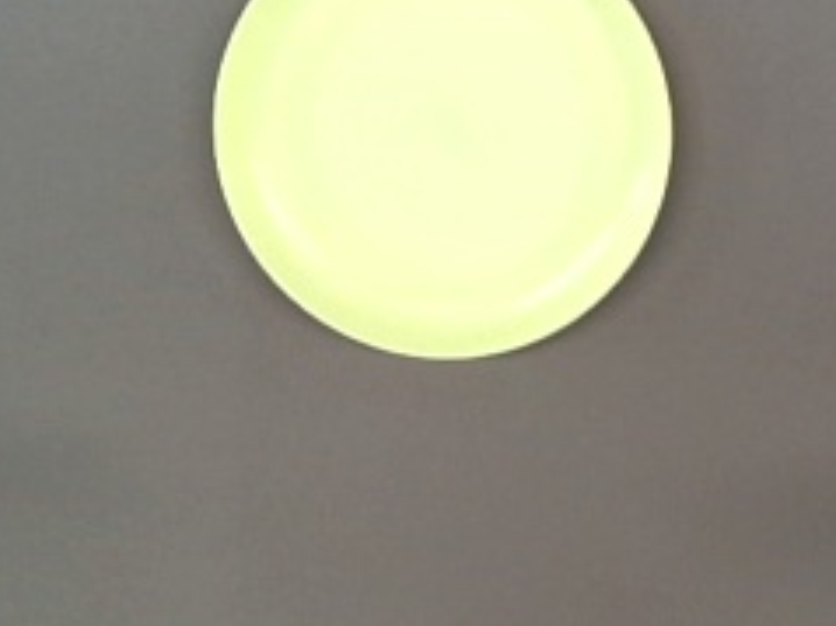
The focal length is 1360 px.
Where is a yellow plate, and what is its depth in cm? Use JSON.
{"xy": [445, 134], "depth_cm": 55.9}
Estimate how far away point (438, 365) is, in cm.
58.8
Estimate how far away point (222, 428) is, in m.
0.595
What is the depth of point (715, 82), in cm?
55.8
